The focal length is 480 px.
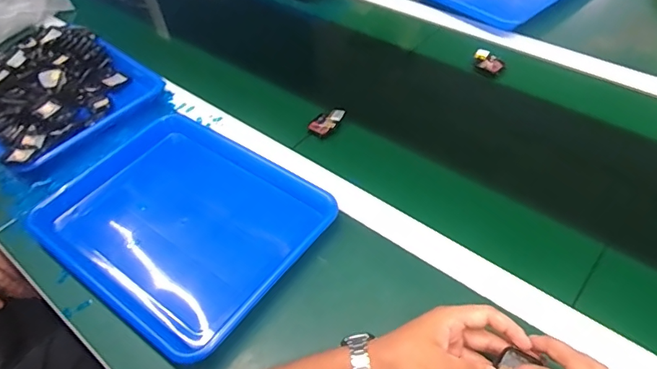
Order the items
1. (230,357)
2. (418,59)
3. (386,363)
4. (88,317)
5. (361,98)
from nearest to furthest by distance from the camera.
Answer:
(386,363) → (230,357) → (88,317) → (418,59) → (361,98)

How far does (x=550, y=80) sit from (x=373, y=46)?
3.737 ft

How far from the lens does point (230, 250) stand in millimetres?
575

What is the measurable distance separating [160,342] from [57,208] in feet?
0.853

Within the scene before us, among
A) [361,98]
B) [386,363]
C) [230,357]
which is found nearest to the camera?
[386,363]

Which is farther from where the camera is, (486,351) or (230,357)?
(230,357)

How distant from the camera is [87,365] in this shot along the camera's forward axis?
0.645 m

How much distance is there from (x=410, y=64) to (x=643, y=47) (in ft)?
3.290

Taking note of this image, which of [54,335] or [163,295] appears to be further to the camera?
[54,335]

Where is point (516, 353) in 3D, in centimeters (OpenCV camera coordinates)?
(16.3, 14.7, 40.2)

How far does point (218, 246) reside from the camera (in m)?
0.580

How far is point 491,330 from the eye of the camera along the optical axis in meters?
0.408

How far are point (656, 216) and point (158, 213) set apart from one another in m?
1.032

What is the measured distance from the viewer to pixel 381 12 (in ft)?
3.920

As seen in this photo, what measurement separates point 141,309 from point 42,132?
0.353 m

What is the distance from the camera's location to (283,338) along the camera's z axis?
1.632ft

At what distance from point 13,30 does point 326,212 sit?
0.782 meters

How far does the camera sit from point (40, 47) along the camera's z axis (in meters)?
0.790

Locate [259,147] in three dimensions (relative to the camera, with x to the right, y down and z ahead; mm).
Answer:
(-105, -56, 731)

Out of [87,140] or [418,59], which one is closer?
[87,140]

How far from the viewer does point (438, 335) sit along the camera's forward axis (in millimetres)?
406

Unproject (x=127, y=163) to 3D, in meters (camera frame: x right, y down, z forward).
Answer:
(-0.277, -0.028, 0.673)

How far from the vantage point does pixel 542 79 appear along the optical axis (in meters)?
0.720
